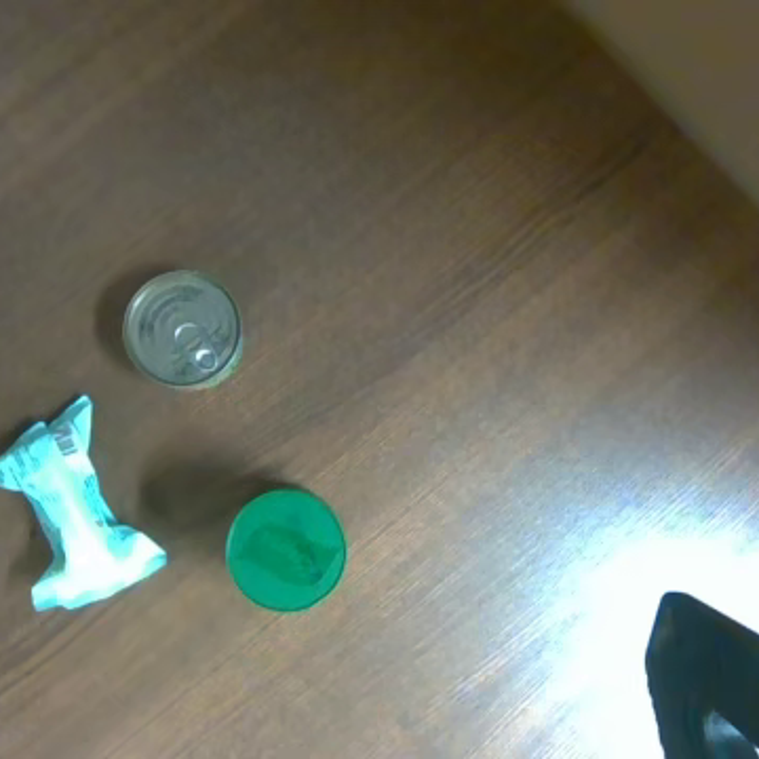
Seen from the camera, the green lid at x=283, y=545 lies at a depth of 370 mm.
Seen from the camera, the packet at x=106, y=557 lies at a depth of 412 mm.
To grasp the green lid at x=283, y=545, the gripper must open about 63 mm.
Measured in 3D, the distance from the packet at x=106, y=557 to the green lid at x=283, y=545 is 117 mm.
